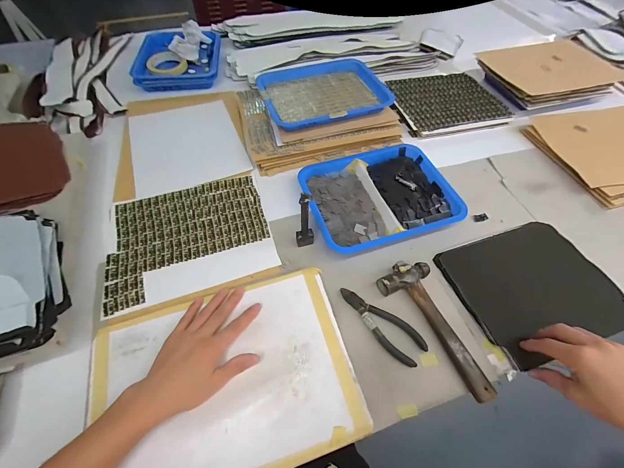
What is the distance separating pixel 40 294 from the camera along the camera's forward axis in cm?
35.6

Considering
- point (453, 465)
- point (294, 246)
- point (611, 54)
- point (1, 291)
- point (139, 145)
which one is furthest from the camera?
point (453, 465)

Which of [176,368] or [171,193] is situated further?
[171,193]

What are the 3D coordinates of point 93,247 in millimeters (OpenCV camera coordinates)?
(-366, 23, 475)

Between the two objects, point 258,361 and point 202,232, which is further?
point 202,232

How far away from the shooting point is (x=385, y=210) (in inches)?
21.35

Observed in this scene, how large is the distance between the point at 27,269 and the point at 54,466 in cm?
23.4

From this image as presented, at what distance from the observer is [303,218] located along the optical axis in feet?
1.499

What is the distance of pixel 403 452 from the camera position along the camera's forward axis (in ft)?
3.424

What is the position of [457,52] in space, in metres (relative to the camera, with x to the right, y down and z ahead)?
(0.469, -0.587, 0.920)

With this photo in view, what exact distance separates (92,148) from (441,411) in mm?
1359

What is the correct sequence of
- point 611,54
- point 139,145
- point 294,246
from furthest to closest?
point 611,54 → point 139,145 → point 294,246

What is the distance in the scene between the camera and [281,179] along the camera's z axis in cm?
60.1

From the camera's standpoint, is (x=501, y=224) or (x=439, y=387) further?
(x=501, y=224)

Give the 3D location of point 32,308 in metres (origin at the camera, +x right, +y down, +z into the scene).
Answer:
(-0.333, 0.089, 0.337)

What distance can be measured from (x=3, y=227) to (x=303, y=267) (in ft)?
1.406

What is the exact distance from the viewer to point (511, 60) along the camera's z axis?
0.778 metres

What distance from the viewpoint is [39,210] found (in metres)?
0.445

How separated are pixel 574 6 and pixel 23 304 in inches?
71.93

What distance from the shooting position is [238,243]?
509 millimetres

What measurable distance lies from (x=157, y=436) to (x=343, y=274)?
322mm

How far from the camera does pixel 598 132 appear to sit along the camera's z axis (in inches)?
26.60

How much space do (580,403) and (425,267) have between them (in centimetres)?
23.3
